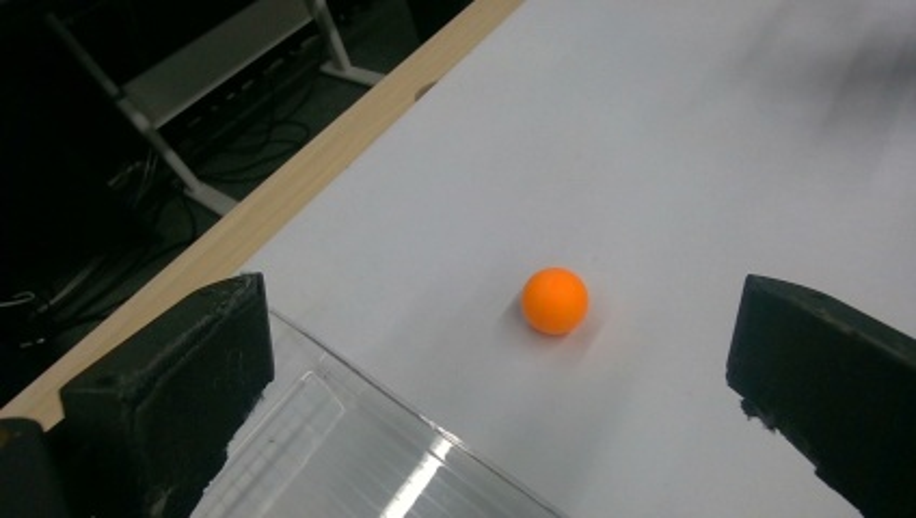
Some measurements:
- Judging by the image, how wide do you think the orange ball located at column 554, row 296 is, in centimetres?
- 3.9 cm.
